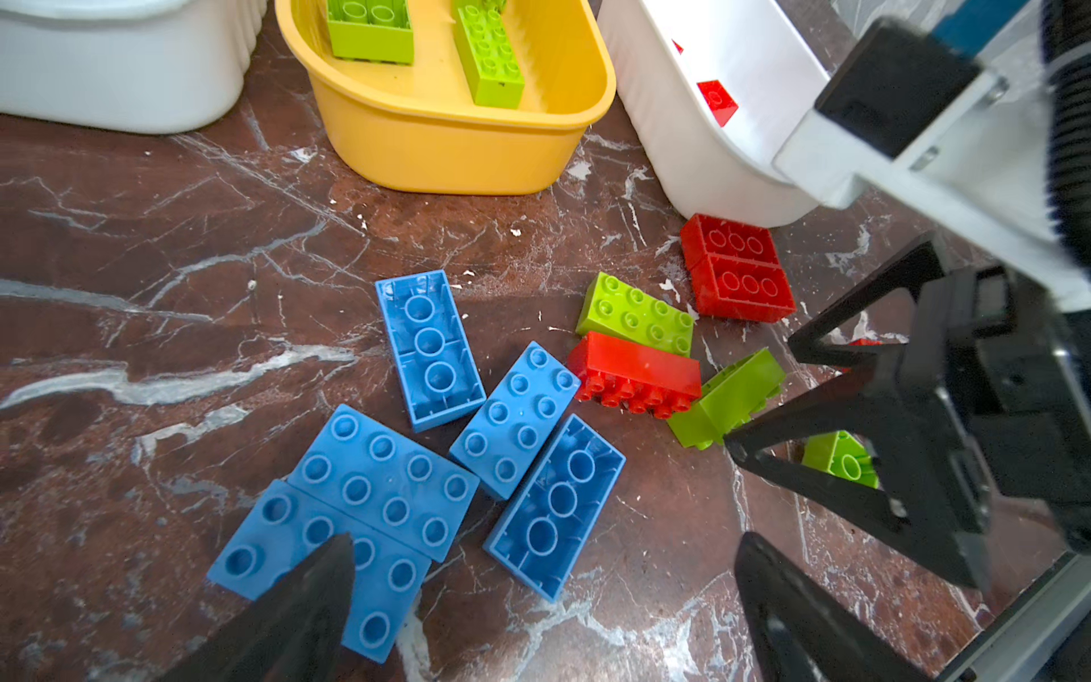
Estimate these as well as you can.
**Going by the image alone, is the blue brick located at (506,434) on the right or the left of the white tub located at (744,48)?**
left

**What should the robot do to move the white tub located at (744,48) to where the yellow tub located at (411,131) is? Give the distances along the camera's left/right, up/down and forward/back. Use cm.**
25.0 left / 16.5 down / 18.2 back

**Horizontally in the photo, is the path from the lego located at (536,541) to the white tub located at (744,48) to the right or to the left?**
right

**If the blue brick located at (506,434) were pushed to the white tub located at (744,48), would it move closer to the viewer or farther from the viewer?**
farther

